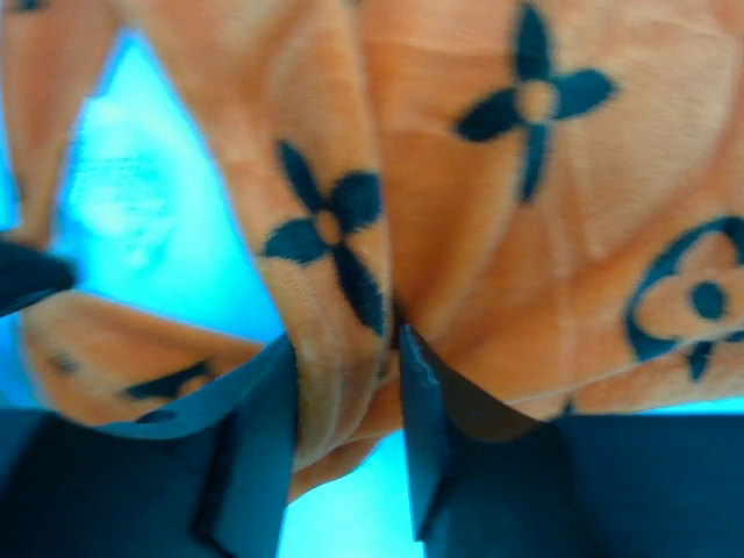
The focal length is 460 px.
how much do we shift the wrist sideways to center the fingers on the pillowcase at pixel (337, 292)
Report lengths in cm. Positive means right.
-0.5

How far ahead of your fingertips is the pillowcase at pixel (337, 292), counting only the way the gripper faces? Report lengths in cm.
0.8

